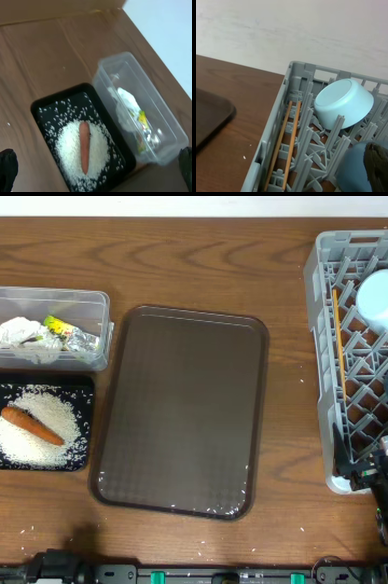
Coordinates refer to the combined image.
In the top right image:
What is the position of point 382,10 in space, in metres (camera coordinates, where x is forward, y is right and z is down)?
(0.500, 0.248, -0.235)

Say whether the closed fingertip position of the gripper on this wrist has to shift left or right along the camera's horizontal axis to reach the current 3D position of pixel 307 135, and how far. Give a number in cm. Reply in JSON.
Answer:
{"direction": "right", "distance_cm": 3.1}

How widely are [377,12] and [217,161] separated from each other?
54.5 cm

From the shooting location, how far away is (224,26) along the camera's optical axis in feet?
1.868

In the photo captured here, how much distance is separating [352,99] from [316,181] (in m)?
0.150

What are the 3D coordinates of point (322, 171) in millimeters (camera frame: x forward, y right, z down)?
(278, 48, 119)

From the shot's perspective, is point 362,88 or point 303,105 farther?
point 303,105

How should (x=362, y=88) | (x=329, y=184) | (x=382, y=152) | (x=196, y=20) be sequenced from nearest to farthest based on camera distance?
(x=382, y=152)
(x=329, y=184)
(x=362, y=88)
(x=196, y=20)

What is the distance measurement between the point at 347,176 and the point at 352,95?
156mm

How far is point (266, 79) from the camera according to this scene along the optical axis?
56.5 centimetres

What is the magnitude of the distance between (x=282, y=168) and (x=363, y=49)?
1.443 feet

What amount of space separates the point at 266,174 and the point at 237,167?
6.3 centimetres

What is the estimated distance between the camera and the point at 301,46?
566 mm

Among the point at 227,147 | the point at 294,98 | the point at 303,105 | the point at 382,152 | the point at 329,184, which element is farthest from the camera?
the point at 294,98

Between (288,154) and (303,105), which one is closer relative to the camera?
(288,154)

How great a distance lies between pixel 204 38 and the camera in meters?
0.598

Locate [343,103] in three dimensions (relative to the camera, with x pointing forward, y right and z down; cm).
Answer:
(31.7, 9.0, 1.4)

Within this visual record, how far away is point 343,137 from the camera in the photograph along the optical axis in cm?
24.7

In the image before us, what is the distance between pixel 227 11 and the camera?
54.7 cm

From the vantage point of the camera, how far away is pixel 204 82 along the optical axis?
0.471 metres

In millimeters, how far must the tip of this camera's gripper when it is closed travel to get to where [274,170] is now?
192

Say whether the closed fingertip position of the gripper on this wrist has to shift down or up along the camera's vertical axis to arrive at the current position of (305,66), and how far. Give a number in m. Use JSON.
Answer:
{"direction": "up", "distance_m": 0.114}

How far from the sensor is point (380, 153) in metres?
0.082

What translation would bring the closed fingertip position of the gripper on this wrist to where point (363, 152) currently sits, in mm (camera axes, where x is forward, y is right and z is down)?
(114, 91, 31)

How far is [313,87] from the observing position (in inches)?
19.64

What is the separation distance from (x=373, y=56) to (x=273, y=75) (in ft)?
1.049

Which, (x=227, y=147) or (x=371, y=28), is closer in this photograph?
(x=227, y=147)
